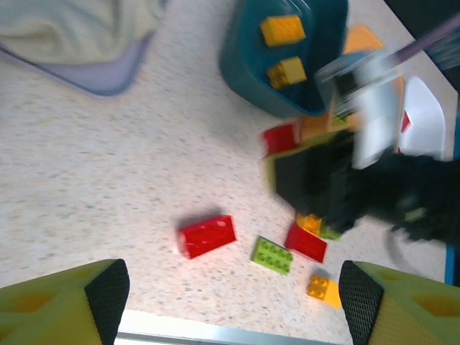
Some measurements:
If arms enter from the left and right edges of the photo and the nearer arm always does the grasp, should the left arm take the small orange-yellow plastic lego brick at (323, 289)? no
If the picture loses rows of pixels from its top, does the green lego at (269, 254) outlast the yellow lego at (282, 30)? yes
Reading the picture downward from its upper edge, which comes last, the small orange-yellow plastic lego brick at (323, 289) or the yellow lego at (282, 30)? the small orange-yellow plastic lego brick
